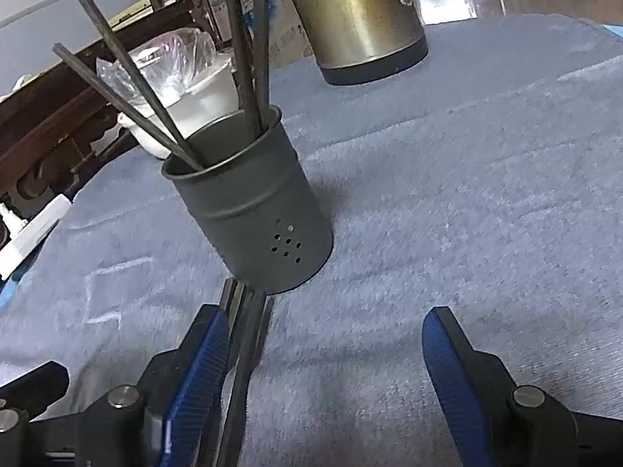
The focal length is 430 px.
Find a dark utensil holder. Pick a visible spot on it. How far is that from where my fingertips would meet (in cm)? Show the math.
Where the fingertips would meet: at (324, 318), depth: about 12.9 cm
Dark utensil holder: at (254, 203), depth: about 23.5 cm
Ahead = object depth - fingertip depth = 23.5 - 12.9 = 10.6 cm
Right of the fingertips: about -3.8 cm
Down from the fingertips: about -3.5 cm
Straight-line distance = sqrt(ahead^2 + right^2 + down^2) = sqrt(10.6^2 + (-3.8)^2 + (-3.5)^2) = 11.8 cm
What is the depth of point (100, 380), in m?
0.255
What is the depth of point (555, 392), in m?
0.152
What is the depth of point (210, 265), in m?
0.326
